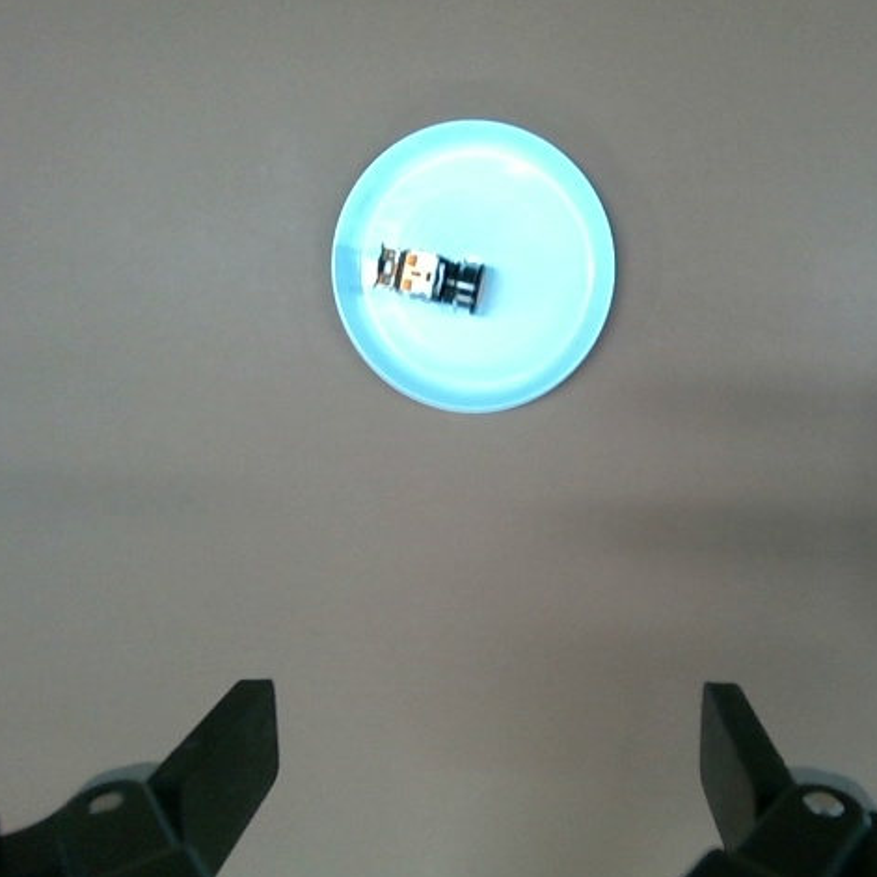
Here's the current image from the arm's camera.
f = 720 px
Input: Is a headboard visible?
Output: No
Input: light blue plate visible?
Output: Yes
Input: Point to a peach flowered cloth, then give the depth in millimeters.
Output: I don't see a peach flowered cloth.
